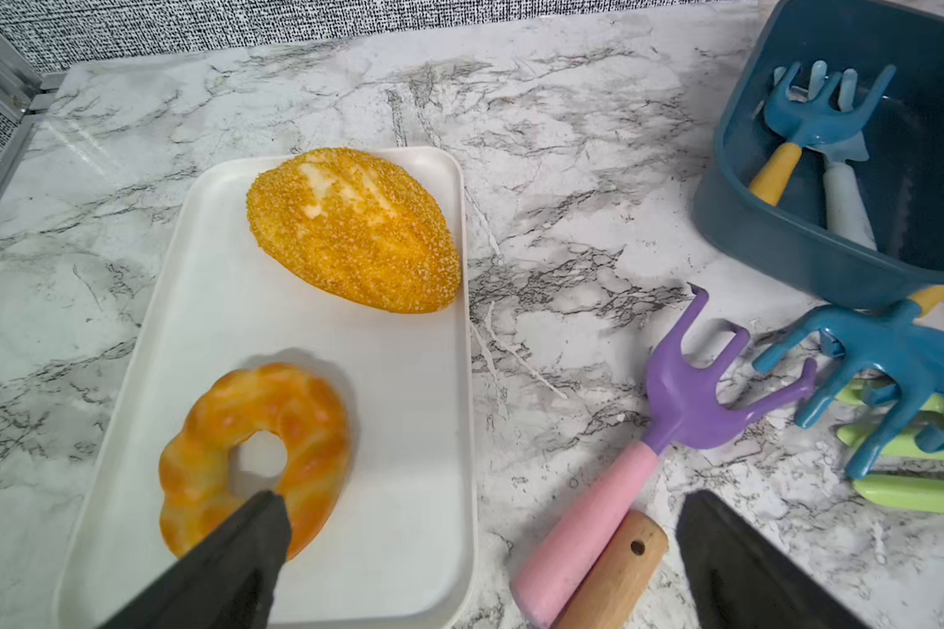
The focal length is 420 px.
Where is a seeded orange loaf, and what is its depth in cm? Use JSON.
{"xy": [344, 216], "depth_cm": 25.6}
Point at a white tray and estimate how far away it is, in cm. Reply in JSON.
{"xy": [376, 581], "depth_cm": 21.9}
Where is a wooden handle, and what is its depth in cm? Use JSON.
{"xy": [599, 609], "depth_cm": 19.6}
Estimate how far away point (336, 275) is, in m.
0.264
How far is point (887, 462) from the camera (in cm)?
23.9
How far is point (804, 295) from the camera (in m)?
0.285
